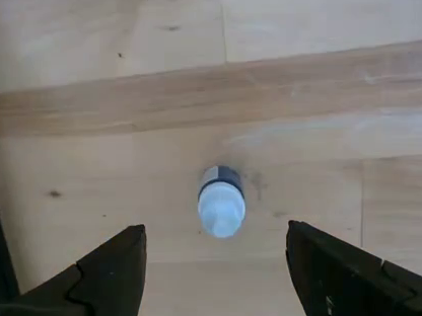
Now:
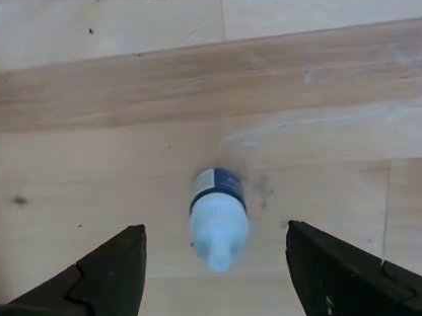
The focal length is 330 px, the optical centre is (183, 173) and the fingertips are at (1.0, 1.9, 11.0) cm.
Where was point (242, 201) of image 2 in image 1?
[242, 192]
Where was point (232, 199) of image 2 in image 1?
[232, 186]
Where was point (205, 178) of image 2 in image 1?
[210, 172]
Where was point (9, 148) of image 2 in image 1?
[49, 149]
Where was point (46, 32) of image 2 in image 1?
[83, 56]
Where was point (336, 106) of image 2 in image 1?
[317, 115]
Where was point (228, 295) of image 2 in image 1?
[229, 278]
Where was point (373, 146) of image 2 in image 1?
[349, 148]
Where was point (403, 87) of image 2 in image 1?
[370, 100]
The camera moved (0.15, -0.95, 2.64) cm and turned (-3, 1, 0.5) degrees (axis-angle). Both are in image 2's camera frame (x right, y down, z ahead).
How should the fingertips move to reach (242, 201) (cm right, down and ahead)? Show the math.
In image 1: (242, 192)
Lens distortion: small
Without the rotation = (242, 192) rotated by (3, -1, -0.5) degrees = (236, 174)
Parallax in y = 174 - 201 = -27 px
Pixels from centre = 174 - 173 = 1 px
Depth = (focal length * move down - pixels from centre * move ahead) / parallax = (330 * (-0.95) - 1 * 2.64) / (-27) = (-313.5 - 2.64) / (-27) = -316.14 / (-27) = 11.7 cm
Right of the camera = (x - centre x) * depth / focal length = (242 - 183) * 11.7 / 330 = 2.1 cm
Down from the camera = (y - centre y) * depth / focal length = (201 - 173) * 11.7 / 330 = 1.0 cm
From the fingertips = (right, down, depth) - fingertips = (2.1, 1.0, 11.7) - (1.0, 1.9, 11.0) = (1.1, -0.9, 0.7) cm
Between the fingers? maybe
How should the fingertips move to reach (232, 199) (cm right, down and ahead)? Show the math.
In image 1: (232, 186)
Lens distortion: small
Without the rotation = (232, 186) rotated by (3, -1, -0.5) degrees = (226, 168)
Parallax in y = 168 - 199 = -31 px
Pixels from centre = 168 - 173 = -5 px
Depth = (focal length * move down - pixels from centre * move ahead) / parallax = (330 * (-0.95) - (-5) * 2.64) / (-31) = (-313.5 - (-13.2)) / (-31) = -300.3 / (-31) = 9.7 cm
Right of the camera = (x - centre x) * depth / focal length = (232 - 183) * 9.7 / 330 = 1.4 cm
Down from the camera = (y - centre y) * depth / focal length = (199 - 173) * 9.7 / 330 = 0.8 cm
From the fingertips = (right, down, depth) - fingertips = (1.4, 0.8, 9.7) - (1.0, 1.9, 11.0) = (0.4, -1.1, -1.3) cm
Between the fingers? maybe
